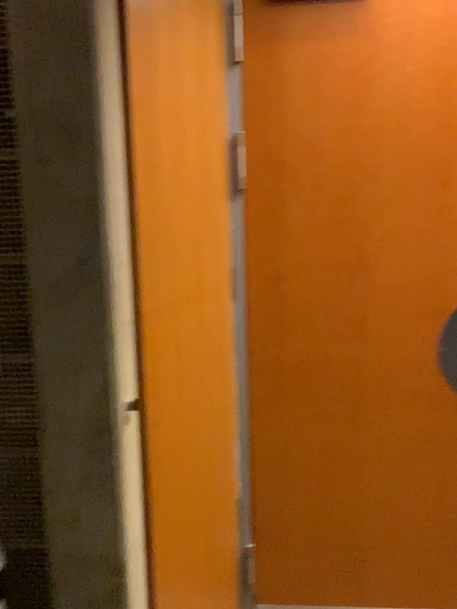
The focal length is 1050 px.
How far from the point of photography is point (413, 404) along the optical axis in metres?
3.15

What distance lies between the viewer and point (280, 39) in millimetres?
3033

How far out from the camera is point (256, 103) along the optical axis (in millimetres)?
3053

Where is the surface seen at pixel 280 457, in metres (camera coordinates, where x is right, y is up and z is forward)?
(0.16, -0.47, 3.21)

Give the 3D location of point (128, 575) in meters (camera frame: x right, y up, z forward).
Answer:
(-0.24, -0.66, 2.51)

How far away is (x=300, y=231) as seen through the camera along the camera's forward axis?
3.10 metres

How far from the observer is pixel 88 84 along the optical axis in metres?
2.19

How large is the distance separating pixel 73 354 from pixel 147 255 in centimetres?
46

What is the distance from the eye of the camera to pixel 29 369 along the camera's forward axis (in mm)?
2610

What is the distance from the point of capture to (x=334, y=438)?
320 cm

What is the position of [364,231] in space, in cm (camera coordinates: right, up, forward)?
(39, 21, 309)

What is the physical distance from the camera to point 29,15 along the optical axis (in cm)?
240

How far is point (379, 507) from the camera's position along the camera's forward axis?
321 centimetres
